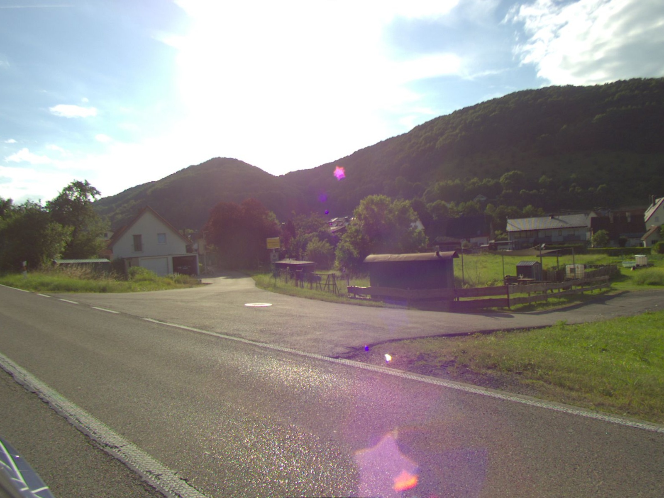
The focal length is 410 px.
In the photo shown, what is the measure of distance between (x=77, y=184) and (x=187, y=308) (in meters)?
30.2

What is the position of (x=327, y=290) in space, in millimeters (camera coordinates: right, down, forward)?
(-235, 2240, 23242)

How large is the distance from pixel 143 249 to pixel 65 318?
146 feet

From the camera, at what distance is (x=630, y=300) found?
20202 mm

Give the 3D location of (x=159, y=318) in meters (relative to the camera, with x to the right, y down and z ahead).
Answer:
(-3.84, 1.51, 9.26)

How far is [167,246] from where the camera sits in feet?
171

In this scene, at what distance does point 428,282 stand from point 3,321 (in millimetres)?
13388

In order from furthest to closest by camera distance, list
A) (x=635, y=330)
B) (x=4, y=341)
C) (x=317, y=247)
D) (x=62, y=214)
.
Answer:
(x=317, y=247), (x=62, y=214), (x=635, y=330), (x=4, y=341)

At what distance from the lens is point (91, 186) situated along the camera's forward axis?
36902 millimetres

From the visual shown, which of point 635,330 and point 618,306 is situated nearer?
point 635,330

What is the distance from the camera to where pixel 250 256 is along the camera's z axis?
53.9 m

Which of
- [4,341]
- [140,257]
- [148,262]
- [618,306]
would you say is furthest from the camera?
[140,257]

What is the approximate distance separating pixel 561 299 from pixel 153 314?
60.5 ft

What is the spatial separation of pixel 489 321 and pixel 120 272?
43.4 meters

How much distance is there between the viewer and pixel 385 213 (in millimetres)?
45228

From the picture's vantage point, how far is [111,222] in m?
37.3

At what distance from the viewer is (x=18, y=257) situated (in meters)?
29.2

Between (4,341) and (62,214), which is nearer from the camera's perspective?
(4,341)

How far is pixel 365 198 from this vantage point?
45150 millimetres

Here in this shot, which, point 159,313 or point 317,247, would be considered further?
point 317,247

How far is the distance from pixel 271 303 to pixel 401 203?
32.8 m

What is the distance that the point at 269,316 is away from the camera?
10378 millimetres

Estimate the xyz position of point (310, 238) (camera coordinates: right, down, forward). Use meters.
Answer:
(-3.82, -1.75, 73.80)
